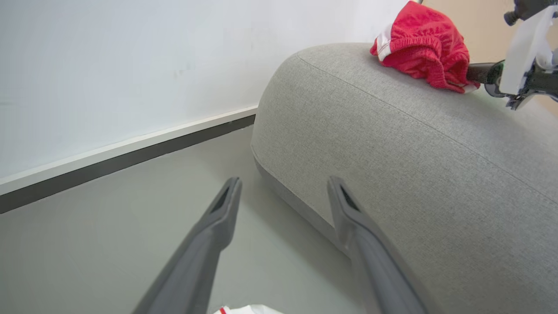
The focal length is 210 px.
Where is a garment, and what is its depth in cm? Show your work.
Position in the image: (419, 47)
Opposite edges: (420, 77), (446, 16)
Apparent size = sqrt((446 - 420)**2 + (77 - 16)**2) = 66 px
Physical size ~ 9.0 cm
Distance = focal length * physical size / apparent size = 210 * 9.0 / 66 = 28.6 cm
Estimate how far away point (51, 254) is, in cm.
31.9
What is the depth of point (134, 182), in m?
0.460
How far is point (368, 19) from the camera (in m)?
0.895
